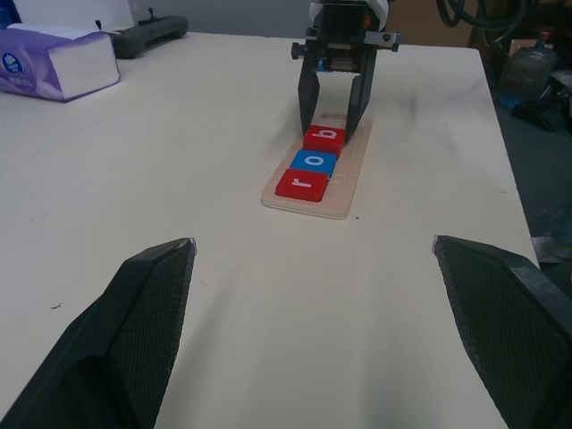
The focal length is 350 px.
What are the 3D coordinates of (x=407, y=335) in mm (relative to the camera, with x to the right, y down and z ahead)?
(58, 57, 167)

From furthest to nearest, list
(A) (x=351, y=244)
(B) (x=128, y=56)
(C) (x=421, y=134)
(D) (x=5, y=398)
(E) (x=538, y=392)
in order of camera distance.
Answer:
(B) (x=128, y=56), (C) (x=421, y=134), (A) (x=351, y=244), (D) (x=5, y=398), (E) (x=538, y=392)

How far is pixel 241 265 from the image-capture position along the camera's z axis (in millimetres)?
202

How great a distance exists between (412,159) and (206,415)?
25.8 centimetres

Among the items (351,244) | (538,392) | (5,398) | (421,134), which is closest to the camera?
(538,392)

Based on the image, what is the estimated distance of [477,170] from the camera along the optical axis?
0.296 m

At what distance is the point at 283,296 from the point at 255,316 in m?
0.019

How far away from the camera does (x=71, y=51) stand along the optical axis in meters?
0.415

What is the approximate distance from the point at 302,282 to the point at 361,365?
0.177ft

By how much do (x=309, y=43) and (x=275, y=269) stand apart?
0.688 feet

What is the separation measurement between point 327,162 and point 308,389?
180 millimetres

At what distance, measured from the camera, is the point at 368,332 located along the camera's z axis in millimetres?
169

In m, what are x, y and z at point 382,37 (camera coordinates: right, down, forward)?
(0.079, -0.149, 0.288)

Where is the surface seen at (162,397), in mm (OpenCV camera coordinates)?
(-27, 40, 77)

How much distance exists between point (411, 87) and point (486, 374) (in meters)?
0.456

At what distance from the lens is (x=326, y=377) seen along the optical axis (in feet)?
0.492

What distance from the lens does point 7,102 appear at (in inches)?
16.86

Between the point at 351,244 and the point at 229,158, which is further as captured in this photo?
the point at 229,158

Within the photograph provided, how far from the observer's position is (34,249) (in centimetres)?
21.4

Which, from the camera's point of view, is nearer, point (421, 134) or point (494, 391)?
point (494, 391)

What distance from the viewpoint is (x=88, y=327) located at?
0.061 m

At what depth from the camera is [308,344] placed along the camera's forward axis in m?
0.163

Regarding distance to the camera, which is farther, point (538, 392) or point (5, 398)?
point (5, 398)
